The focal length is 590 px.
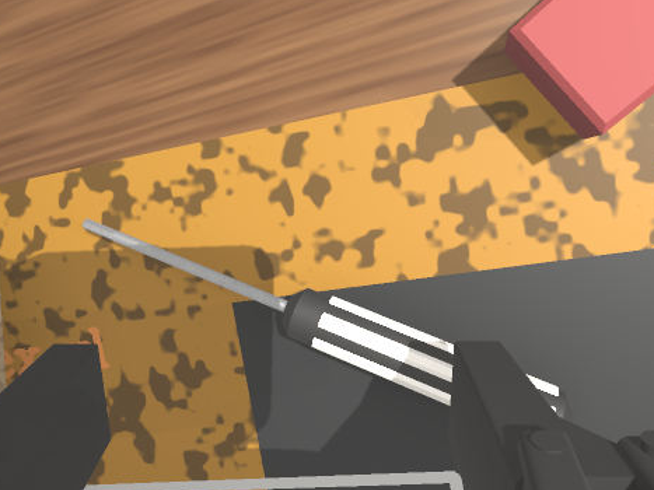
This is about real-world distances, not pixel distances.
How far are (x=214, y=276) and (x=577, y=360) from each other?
0.306 ft

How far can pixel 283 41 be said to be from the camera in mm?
154

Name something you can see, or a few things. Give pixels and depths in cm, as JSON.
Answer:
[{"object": "block", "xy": [612, 34], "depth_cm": 11.2}, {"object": "screwdriver", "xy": [348, 331], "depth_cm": 14.3}]

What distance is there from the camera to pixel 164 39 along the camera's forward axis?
162 millimetres

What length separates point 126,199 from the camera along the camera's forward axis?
16.9cm

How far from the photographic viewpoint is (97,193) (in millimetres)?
171

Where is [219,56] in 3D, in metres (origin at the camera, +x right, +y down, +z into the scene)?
(-0.029, -0.051, 0.158)

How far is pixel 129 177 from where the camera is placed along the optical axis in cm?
16.8

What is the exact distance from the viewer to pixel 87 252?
0.572 feet

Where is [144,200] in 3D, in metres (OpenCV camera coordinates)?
(-0.052, -0.013, 0.168)

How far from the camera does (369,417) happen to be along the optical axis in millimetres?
160

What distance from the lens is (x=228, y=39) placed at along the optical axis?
0.516ft
